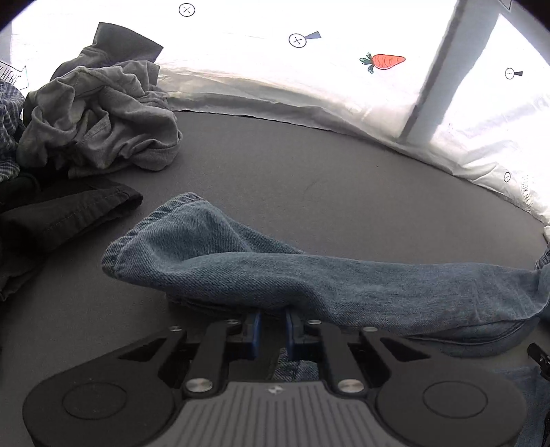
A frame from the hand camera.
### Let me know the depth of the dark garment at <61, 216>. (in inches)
6.5

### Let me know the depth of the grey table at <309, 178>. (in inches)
11.9

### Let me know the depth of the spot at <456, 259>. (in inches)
10.8

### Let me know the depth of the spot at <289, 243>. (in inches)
9.4

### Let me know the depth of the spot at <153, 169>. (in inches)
10.5

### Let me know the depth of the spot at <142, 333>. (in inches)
6.6

